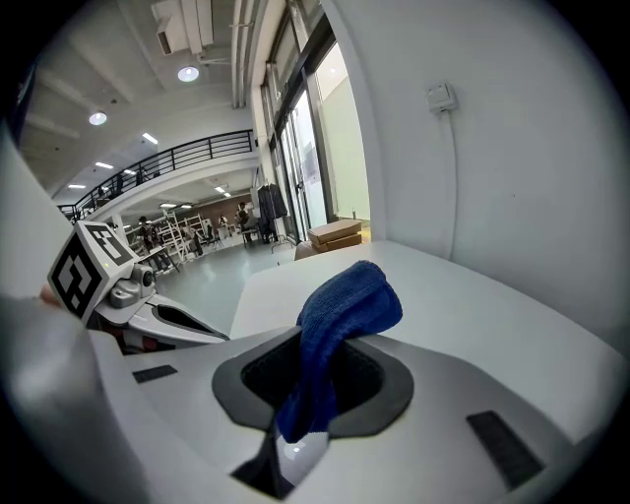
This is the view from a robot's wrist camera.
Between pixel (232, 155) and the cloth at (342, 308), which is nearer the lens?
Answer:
cloth at (342, 308)
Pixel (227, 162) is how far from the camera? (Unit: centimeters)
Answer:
335.8
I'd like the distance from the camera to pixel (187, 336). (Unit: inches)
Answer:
4.0
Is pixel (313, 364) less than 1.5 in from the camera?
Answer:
No.
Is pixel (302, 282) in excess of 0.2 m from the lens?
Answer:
Yes.
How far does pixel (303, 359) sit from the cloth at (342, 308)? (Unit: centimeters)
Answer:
4.4
